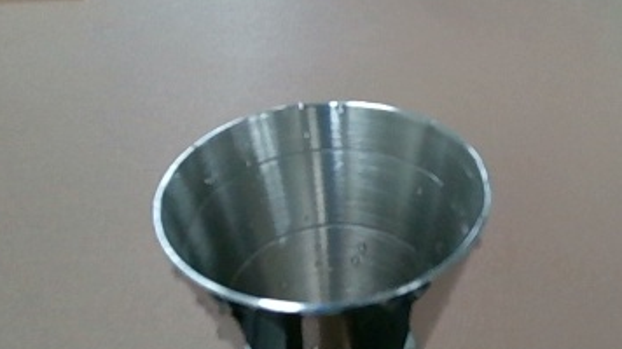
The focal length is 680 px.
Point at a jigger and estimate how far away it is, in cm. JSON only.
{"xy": [322, 224], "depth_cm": 12.3}
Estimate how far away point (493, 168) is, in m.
0.314
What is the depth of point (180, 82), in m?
0.385
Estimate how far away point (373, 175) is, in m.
0.122
